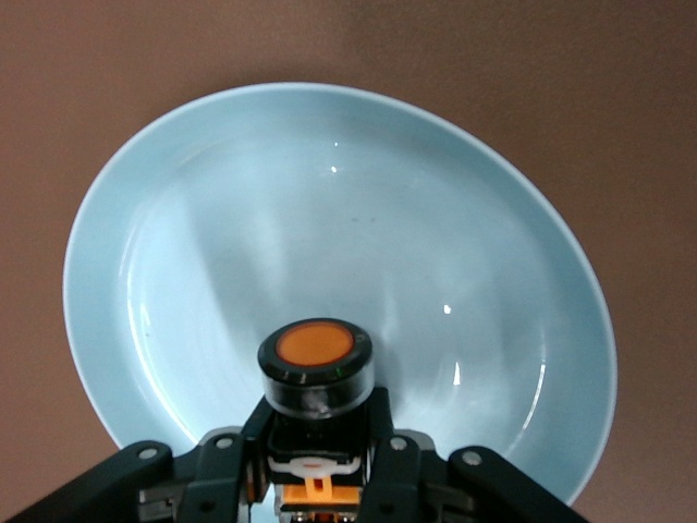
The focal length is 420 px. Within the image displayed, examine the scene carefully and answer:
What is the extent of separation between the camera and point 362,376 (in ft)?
0.40

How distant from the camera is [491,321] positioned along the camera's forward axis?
131 mm

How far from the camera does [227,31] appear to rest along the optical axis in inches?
4.97

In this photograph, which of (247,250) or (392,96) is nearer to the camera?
(392,96)

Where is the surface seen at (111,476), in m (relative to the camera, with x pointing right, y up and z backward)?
(-0.059, -0.052, -0.102)

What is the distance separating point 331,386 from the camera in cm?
11.5

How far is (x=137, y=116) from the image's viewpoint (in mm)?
142

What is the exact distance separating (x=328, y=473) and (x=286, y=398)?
2.7 cm

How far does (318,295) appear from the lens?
14.2 cm

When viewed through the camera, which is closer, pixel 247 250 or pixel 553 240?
pixel 553 240

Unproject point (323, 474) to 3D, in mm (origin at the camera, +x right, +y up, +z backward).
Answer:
(-8, -61, -123)

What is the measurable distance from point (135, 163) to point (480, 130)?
0.11 meters

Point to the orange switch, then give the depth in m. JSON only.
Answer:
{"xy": [316, 371], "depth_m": 0.117}

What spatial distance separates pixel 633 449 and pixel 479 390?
5.7 cm

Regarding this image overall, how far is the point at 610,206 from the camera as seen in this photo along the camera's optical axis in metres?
0.12

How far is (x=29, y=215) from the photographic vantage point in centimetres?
16.8

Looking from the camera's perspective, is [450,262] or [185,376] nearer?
[450,262]

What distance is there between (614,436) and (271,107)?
0.15 meters
